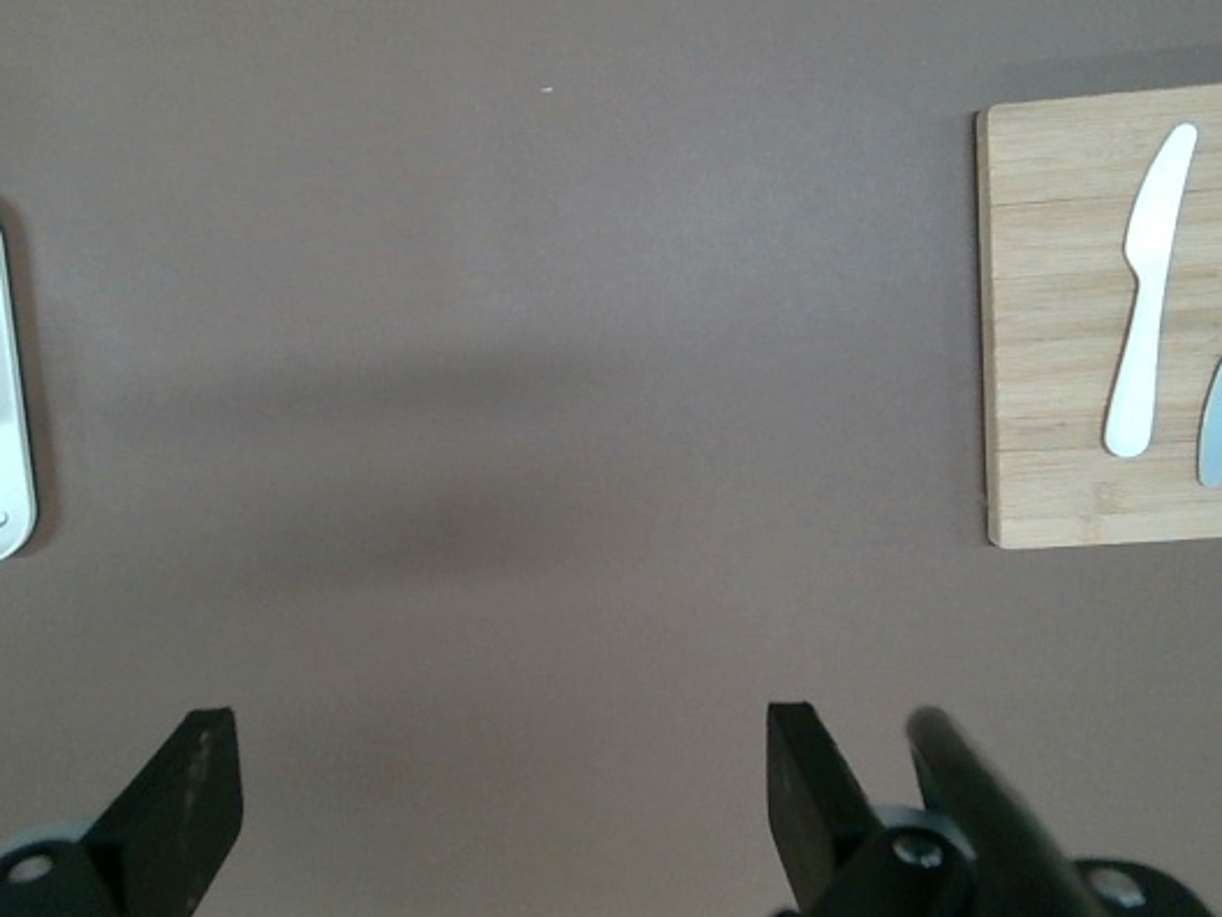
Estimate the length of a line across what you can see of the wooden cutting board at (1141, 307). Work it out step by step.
True span ≈ 23.6 cm
Edge pixels: (1135, 92), (1148, 539)
Span in the image = sqrt((1148 - 1135)^2 + (539 - 92)^2) = 447 px
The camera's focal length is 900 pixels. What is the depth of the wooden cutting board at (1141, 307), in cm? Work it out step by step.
Distance from the camera = focal length * true span / span in the image = 900 * 23.6 / 447 = 47.5 cm
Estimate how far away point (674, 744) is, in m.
0.523
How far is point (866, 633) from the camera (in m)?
0.508
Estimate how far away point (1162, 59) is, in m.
0.465
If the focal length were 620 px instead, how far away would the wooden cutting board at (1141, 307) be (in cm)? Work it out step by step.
Distance from the camera = focal length * true span / span in the image = 620 * 23.6 / 447 = 32.7 cm
